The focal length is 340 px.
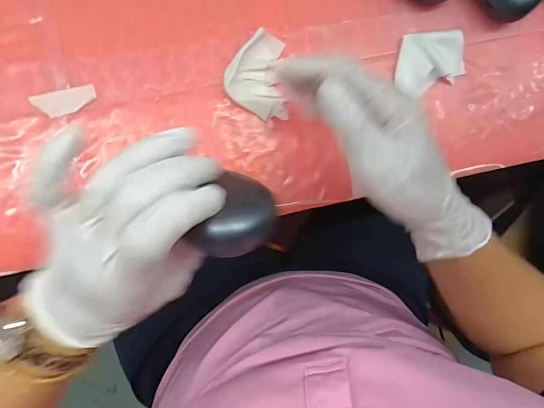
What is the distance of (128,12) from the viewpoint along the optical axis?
0.277 meters

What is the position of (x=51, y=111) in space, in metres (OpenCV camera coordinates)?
(-0.169, -0.072, 0.274)

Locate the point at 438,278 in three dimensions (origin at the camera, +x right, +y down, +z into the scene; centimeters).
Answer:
(15.4, 6.8, 31.2)

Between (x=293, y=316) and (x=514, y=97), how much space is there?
29.3 cm

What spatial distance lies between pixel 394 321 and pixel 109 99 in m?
0.331

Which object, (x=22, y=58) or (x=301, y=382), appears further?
(x=22, y=58)

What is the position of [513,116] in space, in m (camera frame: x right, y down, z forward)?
(0.227, -0.082, 0.307)

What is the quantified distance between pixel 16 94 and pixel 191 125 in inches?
5.16

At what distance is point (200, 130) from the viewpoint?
11.33 inches

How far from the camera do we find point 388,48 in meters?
0.296

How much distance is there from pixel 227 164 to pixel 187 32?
0.373 feet

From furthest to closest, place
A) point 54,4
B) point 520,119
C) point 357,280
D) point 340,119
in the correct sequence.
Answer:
1. point 357,280
2. point 520,119
3. point 54,4
4. point 340,119

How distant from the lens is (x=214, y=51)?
28.4 centimetres

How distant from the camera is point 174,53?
11.13 inches

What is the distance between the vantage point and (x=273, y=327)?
333mm

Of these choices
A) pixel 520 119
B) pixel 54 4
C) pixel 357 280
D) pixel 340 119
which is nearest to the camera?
pixel 340 119

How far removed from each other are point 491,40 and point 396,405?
0.312 meters

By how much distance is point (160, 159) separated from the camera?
0.543 feet

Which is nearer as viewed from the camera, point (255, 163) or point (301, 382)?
point (301, 382)

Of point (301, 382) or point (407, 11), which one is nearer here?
point (301, 382)

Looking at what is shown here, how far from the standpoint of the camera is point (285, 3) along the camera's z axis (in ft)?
0.943

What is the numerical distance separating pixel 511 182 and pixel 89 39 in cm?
62.3

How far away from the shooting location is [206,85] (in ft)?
0.937
